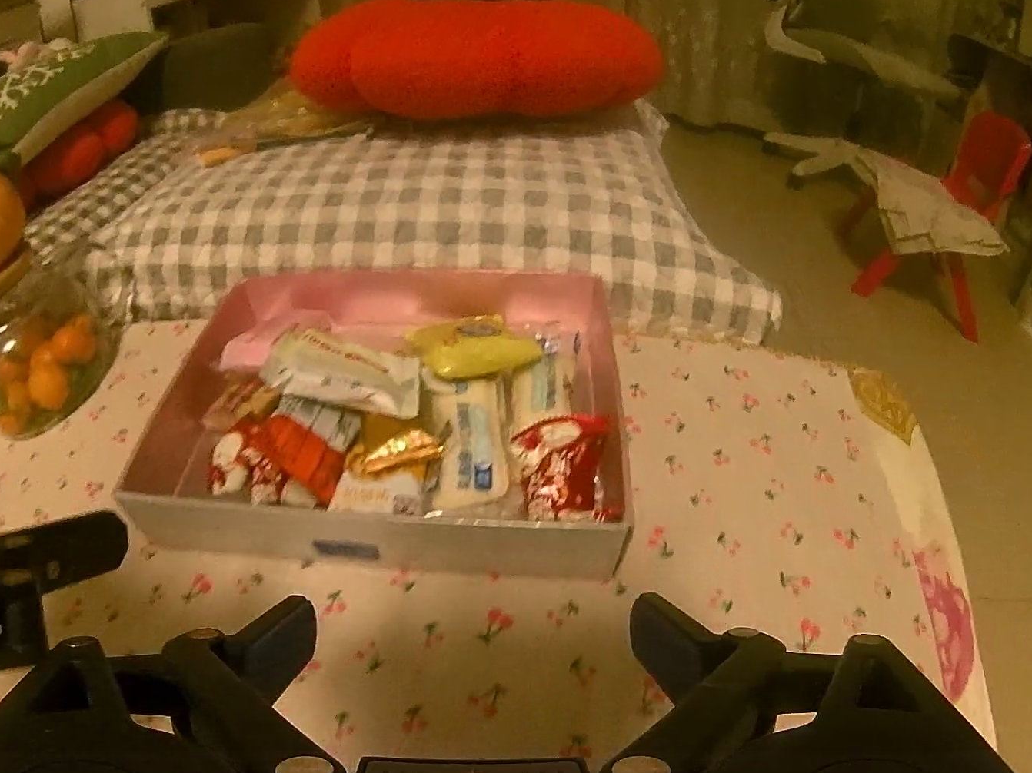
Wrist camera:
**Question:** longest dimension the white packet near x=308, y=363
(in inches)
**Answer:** Around 3.4 inches.

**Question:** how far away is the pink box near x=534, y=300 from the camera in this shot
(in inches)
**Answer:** Around 14.7 inches.

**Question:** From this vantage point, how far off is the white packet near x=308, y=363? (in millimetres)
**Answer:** Around 296 millimetres.

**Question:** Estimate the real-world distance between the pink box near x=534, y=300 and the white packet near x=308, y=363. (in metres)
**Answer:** Around 0.160 metres.

